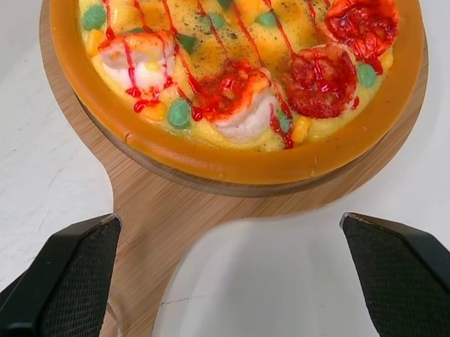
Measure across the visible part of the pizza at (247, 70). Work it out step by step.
Actual size ≈ 13.0 cm
Opposite edges: (96, 70), (388, 70)
Size in the image = 388 − 96 = 292 px
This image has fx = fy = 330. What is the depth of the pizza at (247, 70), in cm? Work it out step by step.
Depth = focal length × actual size ÷ size in the image = 330 × 13.0 ÷ 292 = 14.7 cm
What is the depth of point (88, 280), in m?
0.076
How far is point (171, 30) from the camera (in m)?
0.140
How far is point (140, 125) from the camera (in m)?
0.133
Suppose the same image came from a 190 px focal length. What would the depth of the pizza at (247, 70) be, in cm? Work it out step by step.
Depth = focal length × actual size ÷ size in the image = 190 × 13.0 ÷ 292 = 8.5 cm
